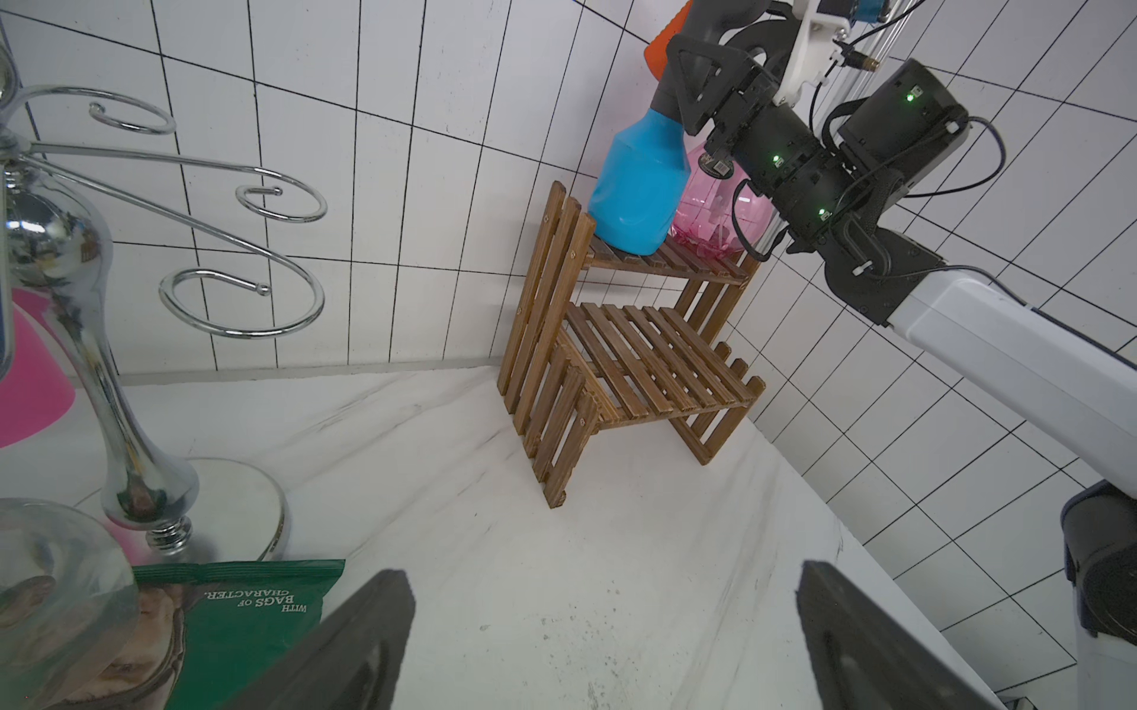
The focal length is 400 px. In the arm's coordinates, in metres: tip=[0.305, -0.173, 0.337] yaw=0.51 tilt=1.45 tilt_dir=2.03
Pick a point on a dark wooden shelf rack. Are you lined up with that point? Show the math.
Dark wooden shelf rack: pixel (639, 364)
Spot straight below the gripper: below the picture
Offset right in the picture ~ 0.135 m
Offset up in the picture ~ 0.362 m
Picture right, in the arm's axes = (cos(yaw), sin(yaw)) = (cos(0.51), sin(0.51)) = (0.873, 0.488)
Picture up, in the arm's axes = (-sin(yaw), cos(yaw)) = (-0.488, 0.873)
Move = offset right * picture right + offset up * picture up = 0.135 * (0.873, 0.488) + 0.362 * (-0.488, 0.873) = (-0.059, 0.382) m
New position = tip + move = (0.305, -0.173) + (-0.059, 0.382) = (0.246, 0.209) m
Length of the move = sqrt((-0.059)**2 + 0.382**2) = 0.387 m
Lined up (within 0.02 m)? 0.387 >= 0.02, so no
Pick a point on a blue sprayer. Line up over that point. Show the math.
Blue sprayer: pixel (639, 191)
Spot straight below the gripper: below the picture
Offset right in the picture ~ 0.050 m
Offset up in the picture ~ 0.367 m
Picture right, in the arm's axes = (cos(yaw), sin(yaw)) = (cos(0.51), sin(0.51)) = (0.873, 0.488)
Picture up, in the arm's axes = (-sin(yaw), cos(yaw)) = (-0.488, 0.873)
Move = offset right * picture right + offset up * picture up = 0.050 * (0.873, 0.488) + 0.367 * (-0.488, 0.873) = (-0.135, 0.345) m
New position = tip + move = (0.305, -0.173) + (-0.135, 0.345) = (0.170, 0.172) m
Length of the move = sqrt((-0.135)**2 + 0.345**2) = 0.370 m
Lined up to begin with (within 0.02 m)? 0.370 >= 0.02, so no
